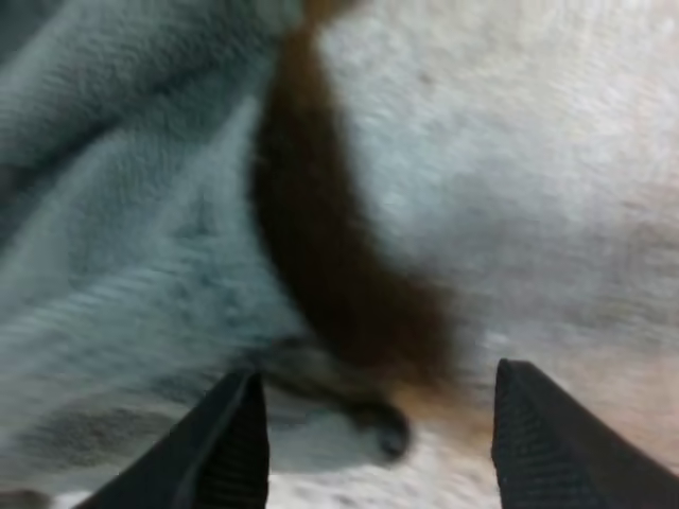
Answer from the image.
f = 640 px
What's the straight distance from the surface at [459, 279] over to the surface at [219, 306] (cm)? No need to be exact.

5cm.

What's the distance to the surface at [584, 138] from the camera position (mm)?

133mm.

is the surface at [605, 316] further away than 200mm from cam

No.

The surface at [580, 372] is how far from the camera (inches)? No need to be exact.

6in.

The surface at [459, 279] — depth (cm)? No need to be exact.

15cm.

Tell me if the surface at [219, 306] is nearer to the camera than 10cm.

No.

